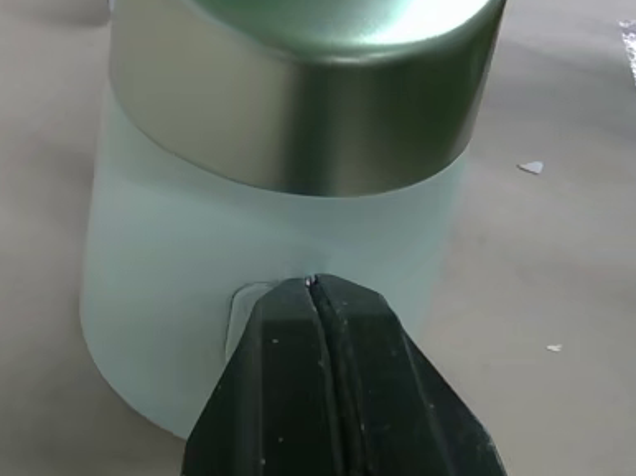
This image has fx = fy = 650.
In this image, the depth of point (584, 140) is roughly 10.4 in.
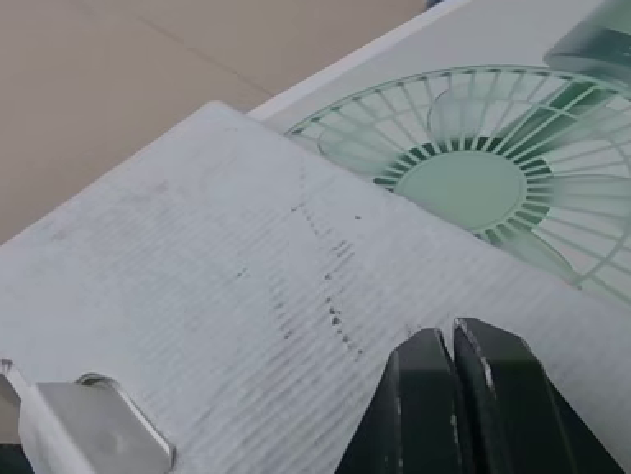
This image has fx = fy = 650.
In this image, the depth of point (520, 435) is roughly 2.5 in.
